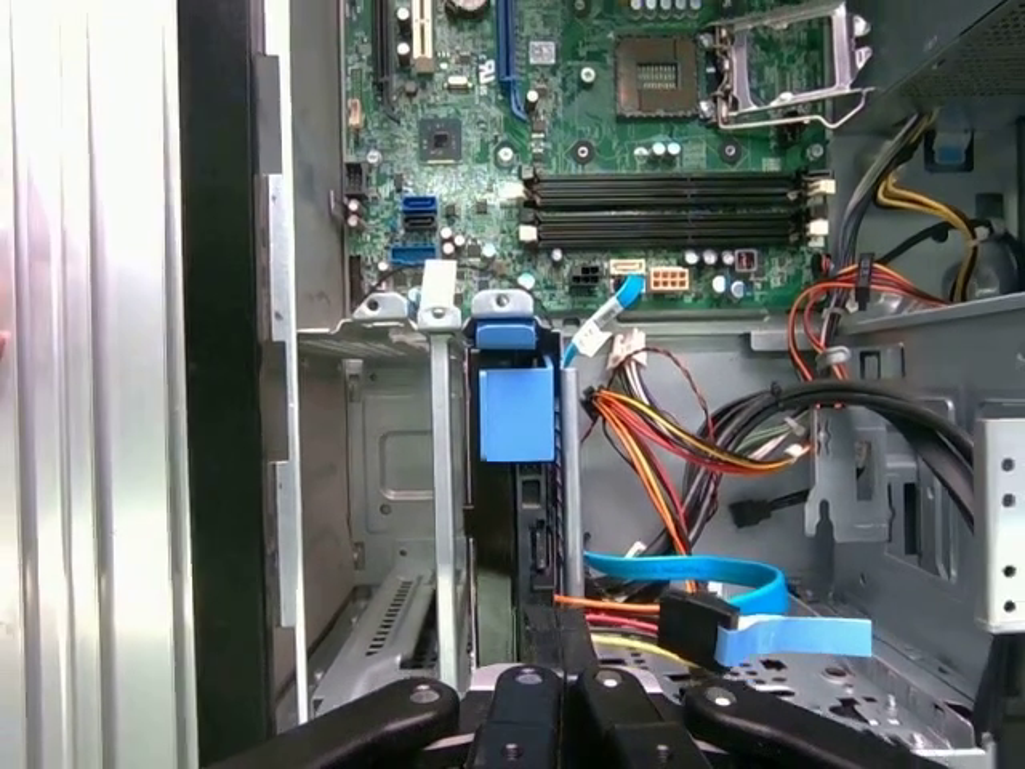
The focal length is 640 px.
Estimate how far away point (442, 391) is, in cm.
18.1
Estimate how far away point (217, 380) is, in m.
0.161
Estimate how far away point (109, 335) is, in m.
0.332
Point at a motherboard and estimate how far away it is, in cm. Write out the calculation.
Location: (535, 143)
Edges: (345, 157), (825, 157)
Apparent size = 825 - 345 = 480 px
Real size ≈ 24.1 cm
Distance = focal length × real size / apparent size = 640 × 24.1 / 480 = 32.1 cm
